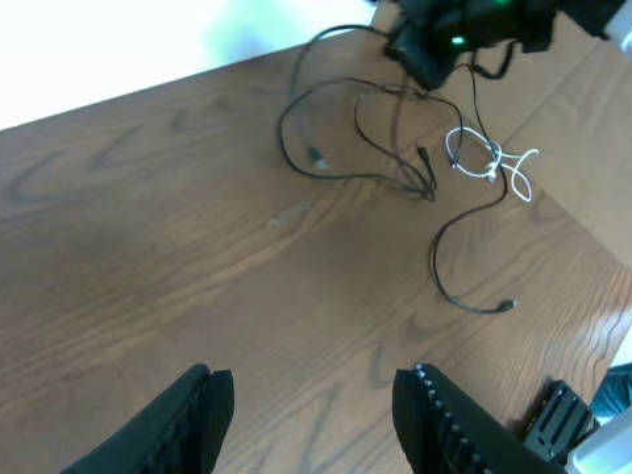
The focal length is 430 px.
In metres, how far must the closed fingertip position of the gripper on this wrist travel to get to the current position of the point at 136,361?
0.434

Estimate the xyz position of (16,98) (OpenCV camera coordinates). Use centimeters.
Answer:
(-38.6, -17.9, 54.5)

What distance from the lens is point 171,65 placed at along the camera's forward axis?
2.224 ft

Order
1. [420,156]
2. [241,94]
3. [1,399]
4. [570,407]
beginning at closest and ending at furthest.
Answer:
[1,399] < [570,407] < [241,94] < [420,156]

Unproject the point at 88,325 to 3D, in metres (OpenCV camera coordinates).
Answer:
(-0.252, 0.099, 0.472)

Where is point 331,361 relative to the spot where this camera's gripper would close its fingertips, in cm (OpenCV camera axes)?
(2.0, 12.2, 44.1)

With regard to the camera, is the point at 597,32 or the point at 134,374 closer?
the point at 597,32

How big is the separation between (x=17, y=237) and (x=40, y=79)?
21.1 cm

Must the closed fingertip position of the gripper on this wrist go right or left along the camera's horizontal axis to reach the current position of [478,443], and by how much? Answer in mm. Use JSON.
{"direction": "right", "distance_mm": 25}

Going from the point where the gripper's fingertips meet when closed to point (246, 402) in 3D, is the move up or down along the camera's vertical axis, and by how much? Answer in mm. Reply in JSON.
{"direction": "down", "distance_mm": 153}

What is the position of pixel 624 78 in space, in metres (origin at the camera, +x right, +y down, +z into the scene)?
(0.495, -0.254, 0.679)

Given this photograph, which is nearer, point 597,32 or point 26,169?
point 597,32

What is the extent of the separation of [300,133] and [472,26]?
0.406 metres

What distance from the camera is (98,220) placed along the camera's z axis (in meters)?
0.540

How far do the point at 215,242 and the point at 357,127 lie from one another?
0.364 meters

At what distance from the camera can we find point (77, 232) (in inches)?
20.61

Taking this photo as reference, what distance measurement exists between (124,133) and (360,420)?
50.9cm

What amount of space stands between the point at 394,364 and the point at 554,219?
484 mm

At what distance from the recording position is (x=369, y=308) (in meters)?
0.593

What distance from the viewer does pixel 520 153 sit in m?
0.860

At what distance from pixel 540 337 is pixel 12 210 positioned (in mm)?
753

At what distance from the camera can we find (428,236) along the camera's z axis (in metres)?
0.697

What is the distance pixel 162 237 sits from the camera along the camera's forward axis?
1.819 ft

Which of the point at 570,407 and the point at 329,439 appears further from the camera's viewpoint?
the point at 570,407

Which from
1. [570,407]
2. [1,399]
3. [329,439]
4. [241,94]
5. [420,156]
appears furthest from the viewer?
[420,156]

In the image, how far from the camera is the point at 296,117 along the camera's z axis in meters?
0.749

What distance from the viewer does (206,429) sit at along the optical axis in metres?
0.086
